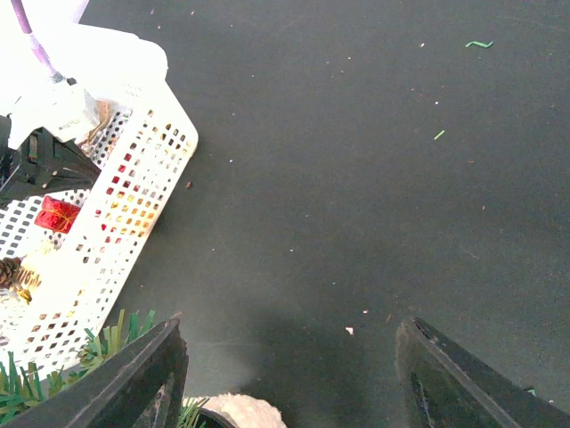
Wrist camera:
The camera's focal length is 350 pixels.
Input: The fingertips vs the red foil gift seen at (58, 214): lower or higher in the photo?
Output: The fingertips are lower in the photo.
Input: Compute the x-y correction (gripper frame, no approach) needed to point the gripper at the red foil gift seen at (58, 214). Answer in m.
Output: The gripper should go 0.263 m left and 0.100 m down.
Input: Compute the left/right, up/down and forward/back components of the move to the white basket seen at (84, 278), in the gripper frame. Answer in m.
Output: The TCP reaches the white basket seen at (84, 278) after a tool-frame translation of 0.178 m left, 0.110 m down and 0.173 m forward.
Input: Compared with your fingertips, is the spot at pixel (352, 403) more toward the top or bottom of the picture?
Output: The spot at pixel (352, 403) is closer to the bottom edge than the fingertips.
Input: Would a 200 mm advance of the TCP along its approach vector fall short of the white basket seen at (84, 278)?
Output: No
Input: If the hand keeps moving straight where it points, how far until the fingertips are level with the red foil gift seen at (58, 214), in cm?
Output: That'd be 27.9 cm.
